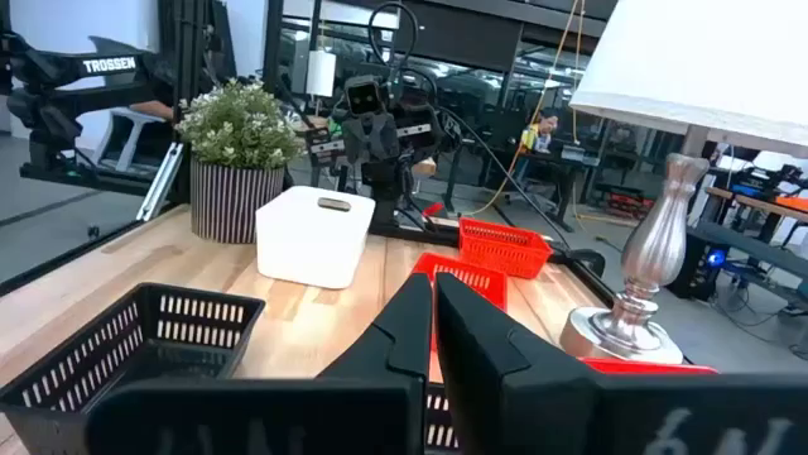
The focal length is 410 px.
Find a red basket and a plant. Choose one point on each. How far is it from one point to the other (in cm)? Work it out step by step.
Red basket: pixel (506, 248), depth ~ 66.6 cm
Plant: pixel (234, 127), depth ~ 56.8 cm
Difference across the image ~ 43.6 cm
Depth difference = 66.6 - 56.8 = 9.8 cm
Straight-line distance = sqrt(difference across the image**2 + depth difference**2) = sqrt(43.6**2 + 9.8**2) = 44.7 cm
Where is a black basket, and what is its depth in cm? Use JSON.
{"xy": [172, 330], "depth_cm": 37.0}
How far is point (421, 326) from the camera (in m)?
0.074
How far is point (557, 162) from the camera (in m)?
4.478
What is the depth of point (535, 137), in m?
4.369
